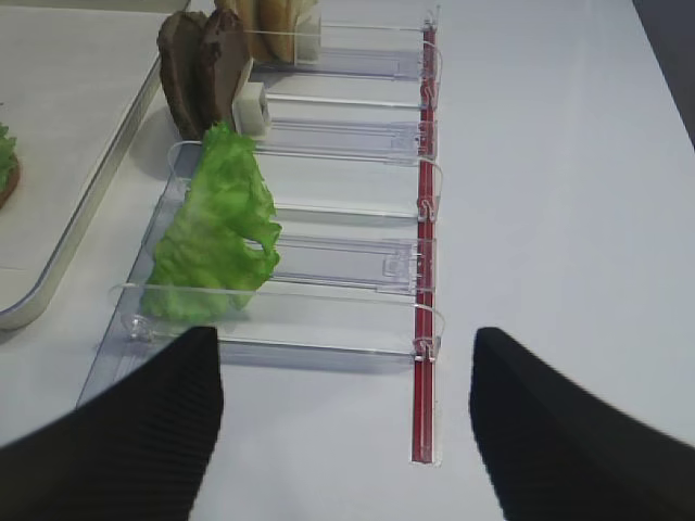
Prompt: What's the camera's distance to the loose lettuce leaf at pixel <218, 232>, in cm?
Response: 28.5

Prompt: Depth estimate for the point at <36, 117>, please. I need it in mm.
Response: 394

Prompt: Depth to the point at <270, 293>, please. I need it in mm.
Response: 319

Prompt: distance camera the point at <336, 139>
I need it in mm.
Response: 406

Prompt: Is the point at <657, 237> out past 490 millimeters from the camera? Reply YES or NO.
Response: NO

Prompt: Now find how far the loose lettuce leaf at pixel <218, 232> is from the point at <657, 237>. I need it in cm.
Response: 28.6

